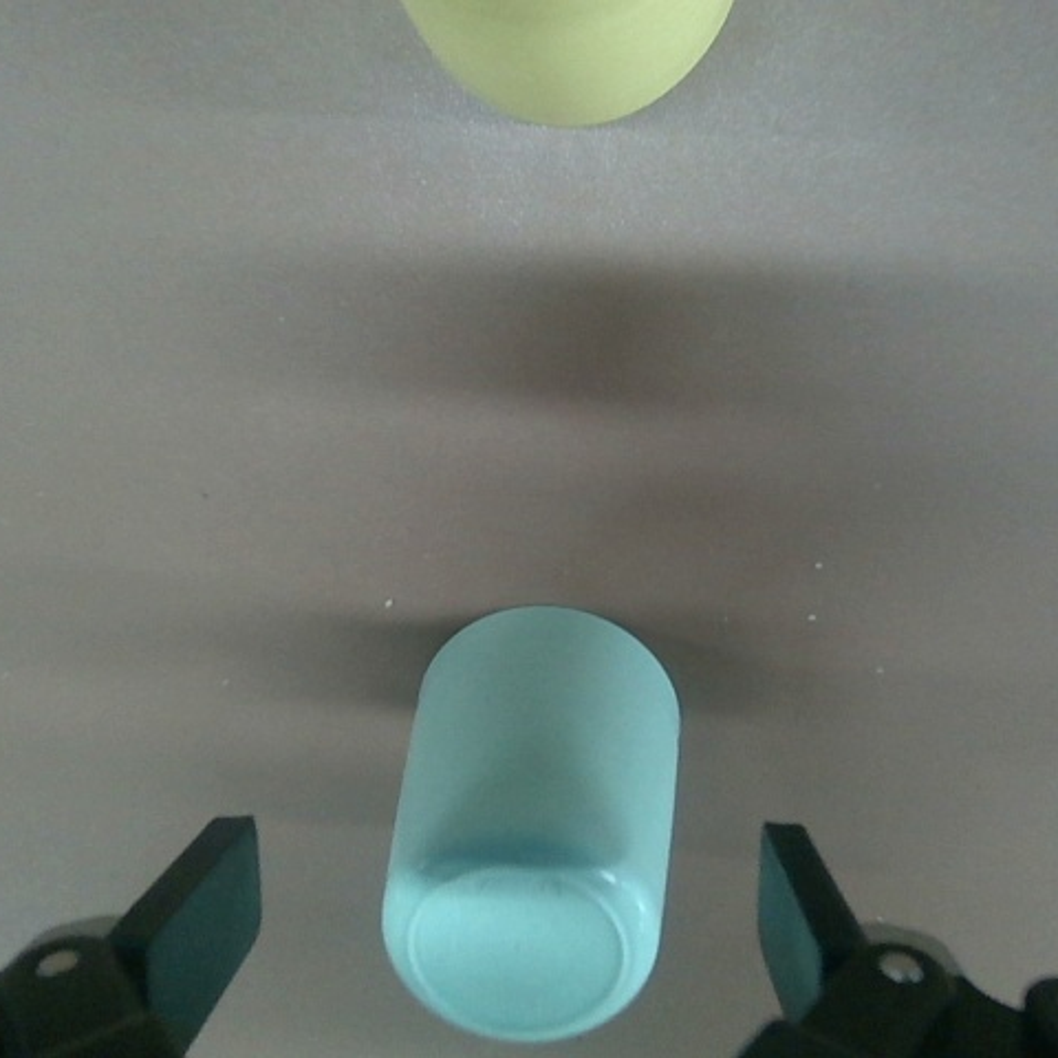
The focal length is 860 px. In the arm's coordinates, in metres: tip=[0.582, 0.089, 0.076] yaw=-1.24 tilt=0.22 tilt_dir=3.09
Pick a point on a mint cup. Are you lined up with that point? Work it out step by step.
Mint cup: at (532, 836)
Going straight down, the gripper lands at: (518, 842)
Error right in the picture ≈ 0.003 m
Error up in the picture ≈ 0.001 m
Picture right, in the arm's axes = (cos(yaw), sin(yaw)) = (cos(-1.24), sin(-1.24)) = (0.325, -0.946)
Picture up, in the arm's axes = (-sin(yaw), cos(yaw)) = (0.946, 0.325)
Move = error right · picture right + error up · picture up = 0.003 · (0.325, -0.946) + 0.001 · (0.946, 0.325) = (0.002, -0.003) m
New position = tip + move = (0.582, 0.089) + (0.002, -0.003) = (0.584, 0.086) m
Length of the move = √(0.002² + (-0.003)²) = 0.004 m
Lined up (within 0.02 m)? 0.004 < 0.02, so yes
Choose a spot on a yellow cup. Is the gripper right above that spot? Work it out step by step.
Yellow cup: at (547, 60)
Going straight down, the gripper lands at: (518, 842)
Error right in the picture ≈ 0.006 m
Error up in the picture ≈ 0.140 m
Picture right, in the arm's axes = (cos(yaw), sin(yaw)) = (cos(-1.24), sin(-1.24)) = (0.325, -0.946)
Picture up, in the arm's axes = (-sin(yaw), cos(yaw)) = (0.946, 0.325)
Move = error right · picture right + error up · picture up = 0.006 · (0.325, -0.946) + 0.140 · (0.946, 0.325) = (0.134, 0.040) m
New position = tip + move = (0.582, 0.089) + (0.134, 0.040) = (0.716, 0.129) m
Length of the move = √(0.134² + 0.040²) = 0.140 m
Lined up (within 0.02 m)? 0.140 ≥ 0.02, so no
